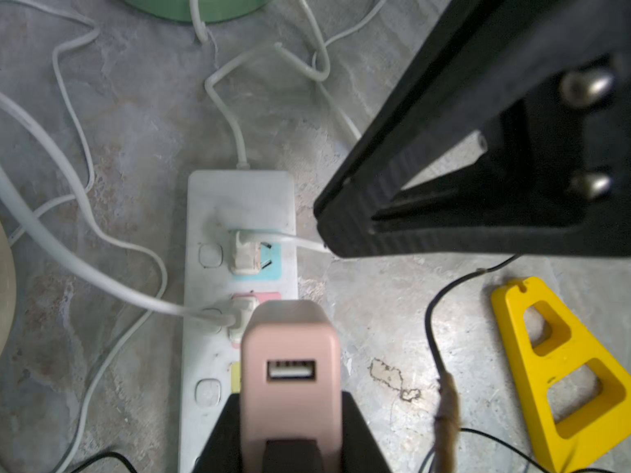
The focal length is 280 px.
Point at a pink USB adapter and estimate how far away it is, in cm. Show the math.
Pixel: (291, 365)
Opposite edges: (240, 395), (341, 395)
Apparent size = 341 - 240 = 101 px
True size: about 2.5 cm
Depth = focal length * true size / apparent size = 280 * 2.5 / 101 = 6.9 cm
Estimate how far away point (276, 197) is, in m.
0.200
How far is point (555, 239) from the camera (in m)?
0.070
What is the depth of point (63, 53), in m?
0.238
